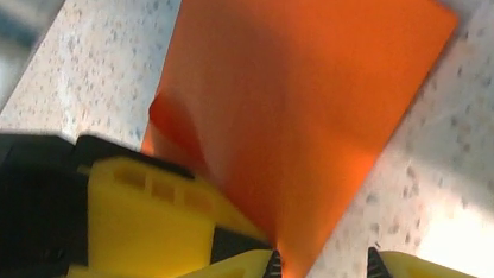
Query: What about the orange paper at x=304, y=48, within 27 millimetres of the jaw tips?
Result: no
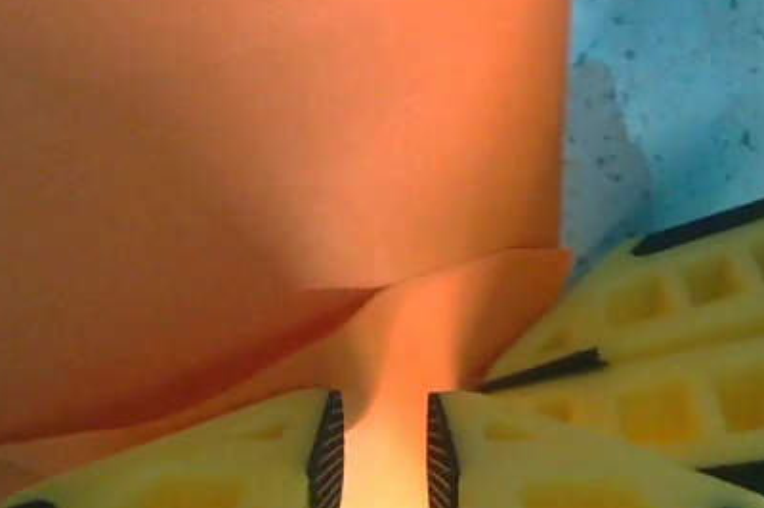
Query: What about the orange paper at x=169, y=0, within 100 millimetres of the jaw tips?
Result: yes
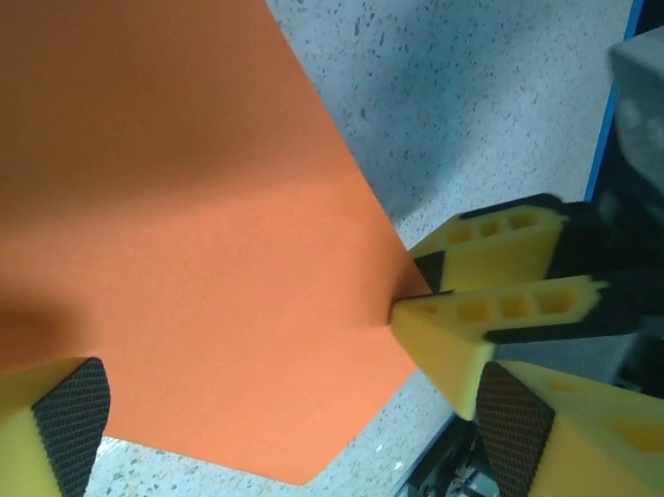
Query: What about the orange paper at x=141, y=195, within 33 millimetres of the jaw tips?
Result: no
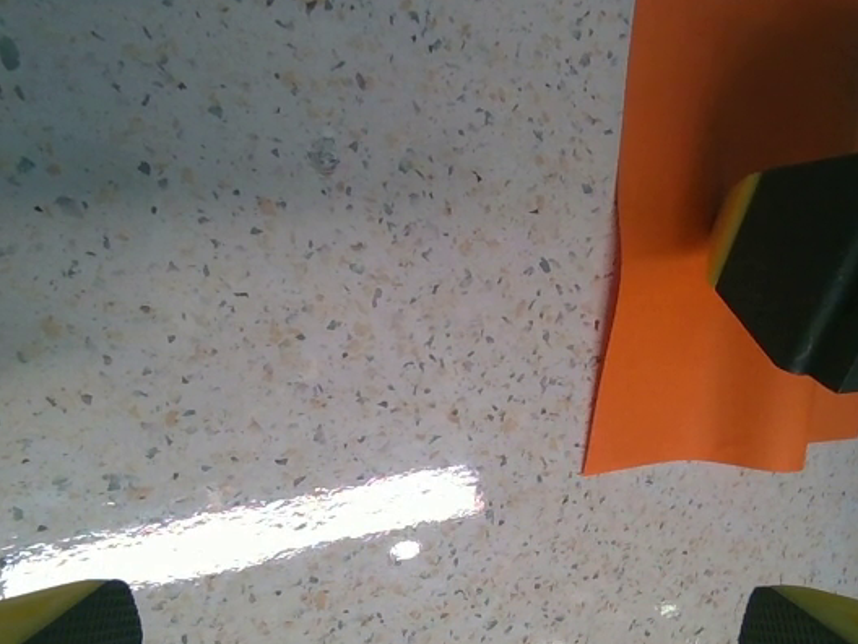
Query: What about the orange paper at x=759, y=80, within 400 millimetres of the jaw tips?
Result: yes
